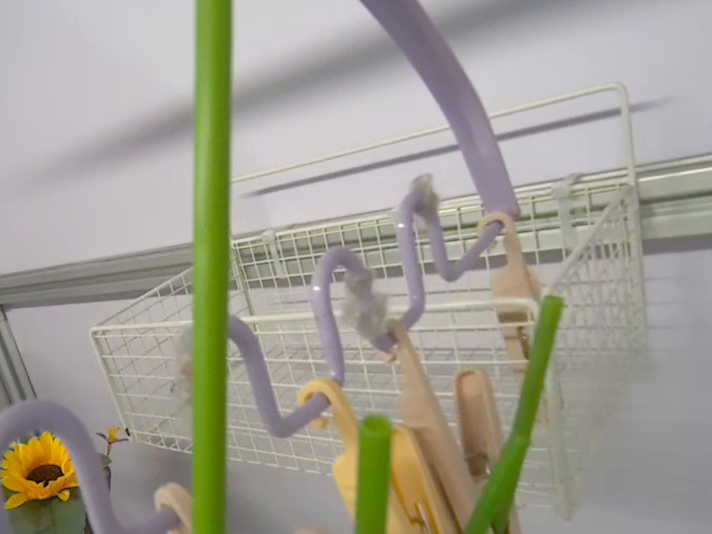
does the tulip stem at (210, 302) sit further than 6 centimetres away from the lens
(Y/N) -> Y.
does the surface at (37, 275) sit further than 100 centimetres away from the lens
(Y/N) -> N.
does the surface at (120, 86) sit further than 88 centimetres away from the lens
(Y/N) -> N.
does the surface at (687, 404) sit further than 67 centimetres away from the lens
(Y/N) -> N.
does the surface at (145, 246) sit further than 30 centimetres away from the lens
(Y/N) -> Y.
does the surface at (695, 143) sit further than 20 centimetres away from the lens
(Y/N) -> Y.
